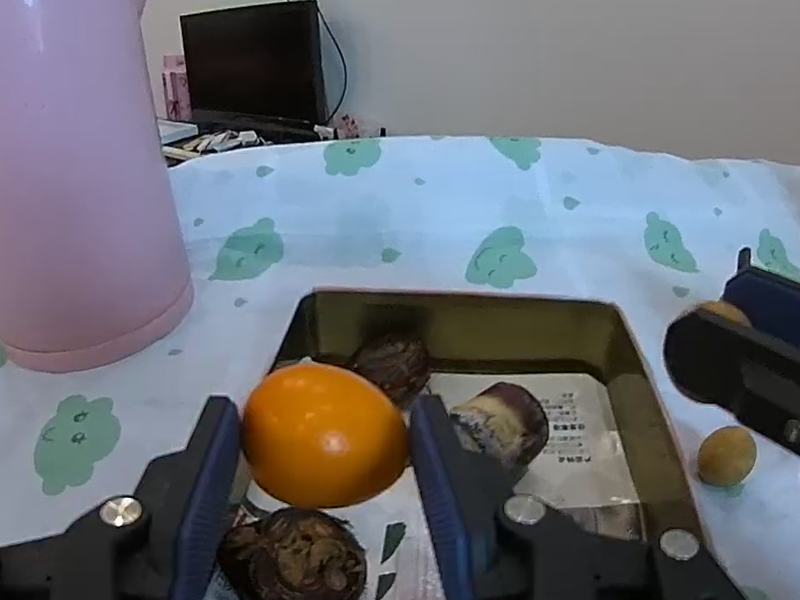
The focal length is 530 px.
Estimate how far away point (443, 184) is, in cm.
38.3
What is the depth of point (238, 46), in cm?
183.7
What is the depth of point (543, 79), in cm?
128.8
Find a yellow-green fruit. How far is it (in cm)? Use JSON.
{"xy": [725, 460], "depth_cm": 16.1}
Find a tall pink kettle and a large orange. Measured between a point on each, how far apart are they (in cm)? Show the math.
Tall pink kettle: pixel (67, 241), depth ≈ 24.7 cm
Large orange: pixel (321, 435), depth ≈ 10.7 cm
Offset in the image plane ≈ 14.0 cm
Depth offset = 24.7 - 10.7 = 14.0 cm
Total distance = √(offset in the image plane² + depth offset²) = √(14.0² + 14.0²) = 19.8 cm
